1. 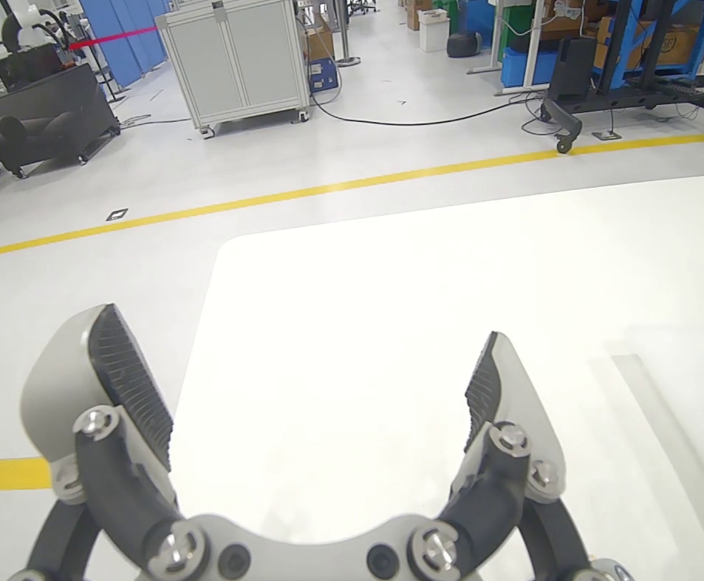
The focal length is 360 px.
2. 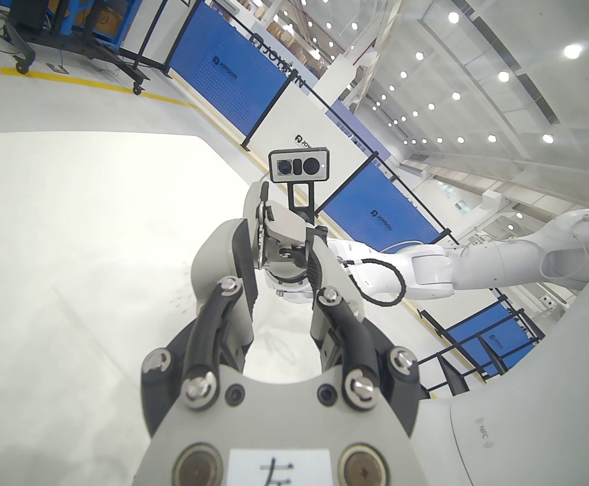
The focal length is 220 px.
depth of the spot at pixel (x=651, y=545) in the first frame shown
20 centimetres
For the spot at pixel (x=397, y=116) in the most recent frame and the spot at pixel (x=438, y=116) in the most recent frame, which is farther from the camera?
The spot at pixel (x=397, y=116) in the most recent frame
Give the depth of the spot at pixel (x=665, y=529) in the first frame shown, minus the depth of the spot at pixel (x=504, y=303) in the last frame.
-327 centimetres
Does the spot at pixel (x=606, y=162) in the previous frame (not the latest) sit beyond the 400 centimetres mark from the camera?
No
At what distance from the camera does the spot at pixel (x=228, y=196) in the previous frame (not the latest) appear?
213 centimetres
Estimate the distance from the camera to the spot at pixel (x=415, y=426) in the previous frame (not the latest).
27 centimetres
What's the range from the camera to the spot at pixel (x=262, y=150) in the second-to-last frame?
260 centimetres
